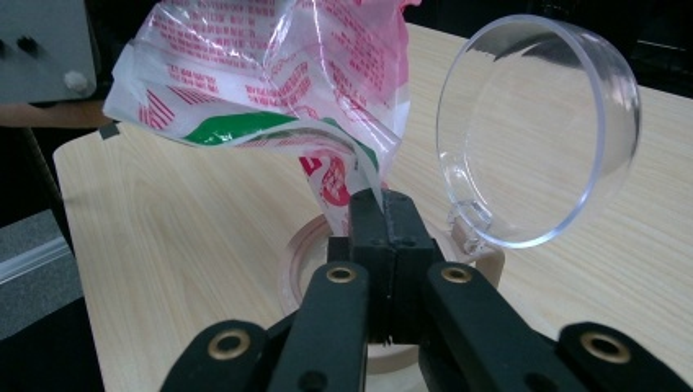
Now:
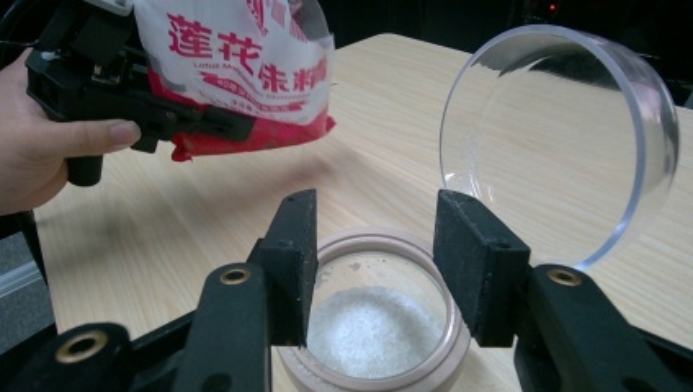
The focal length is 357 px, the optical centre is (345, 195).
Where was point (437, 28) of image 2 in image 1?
[453, 17]
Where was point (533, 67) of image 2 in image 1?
[525, 53]
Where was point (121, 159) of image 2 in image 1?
[139, 138]
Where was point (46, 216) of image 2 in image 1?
[72, 193]
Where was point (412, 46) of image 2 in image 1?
[425, 35]
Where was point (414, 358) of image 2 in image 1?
hidden
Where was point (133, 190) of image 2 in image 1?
[152, 170]
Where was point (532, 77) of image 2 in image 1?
[523, 63]
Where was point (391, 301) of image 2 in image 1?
hidden
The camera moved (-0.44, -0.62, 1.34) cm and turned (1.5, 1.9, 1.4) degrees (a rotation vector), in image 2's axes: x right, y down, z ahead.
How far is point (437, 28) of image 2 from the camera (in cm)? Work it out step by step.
In image 1: (453, 17)
Lens distortion: small
With the camera's turn undone = (453, 17) rotated by (-1.5, -1.9, -1.4) degrees = (435, 28)
Disparity in x = 435 − 437 = -2 px, too small to triangulate
Estimated depth ≈ 152.7 cm
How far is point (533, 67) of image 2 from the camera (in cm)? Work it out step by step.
In image 1: (525, 53)
Lens distortion: small
With the camera's turn undone = (525, 53) rotated by (-1.5, -1.9, -1.4) degrees = (505, 62)
Disparity in x = 505 − 533 = -28 px
Pixels from centre = 505 − 345 = 160 px
Depth = (focal length × move right − pixels from centre × move ahead) ÷ disparity = (357 × (-0.44) − 160 × 1.34) ÷ (-28) = (-157.08 − 214.4) ÷ (-28) = -371.48 ÷ (-28) = 13.3 cm
